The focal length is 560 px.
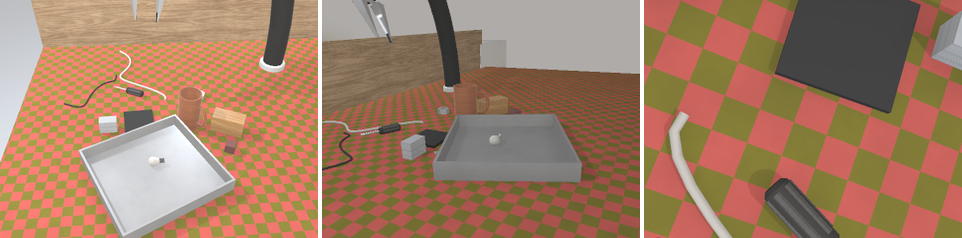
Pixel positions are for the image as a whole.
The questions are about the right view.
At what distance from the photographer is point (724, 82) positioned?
39.6 centimetres

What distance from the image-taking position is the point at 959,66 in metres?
0.427

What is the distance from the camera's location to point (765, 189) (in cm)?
39.0

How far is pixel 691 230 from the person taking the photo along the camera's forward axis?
377mm

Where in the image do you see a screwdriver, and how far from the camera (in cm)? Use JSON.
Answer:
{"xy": [809, 224], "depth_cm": 37.0}

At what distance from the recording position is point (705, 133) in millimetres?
388

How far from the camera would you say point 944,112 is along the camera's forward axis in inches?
16.69

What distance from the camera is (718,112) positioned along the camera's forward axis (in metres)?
0.392

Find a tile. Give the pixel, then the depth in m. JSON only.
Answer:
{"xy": [849, 38], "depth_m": 0.411}

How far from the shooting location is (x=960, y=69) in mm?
430

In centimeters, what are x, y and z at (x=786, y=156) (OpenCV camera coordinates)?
(-1.2, 2.6, 39.6)
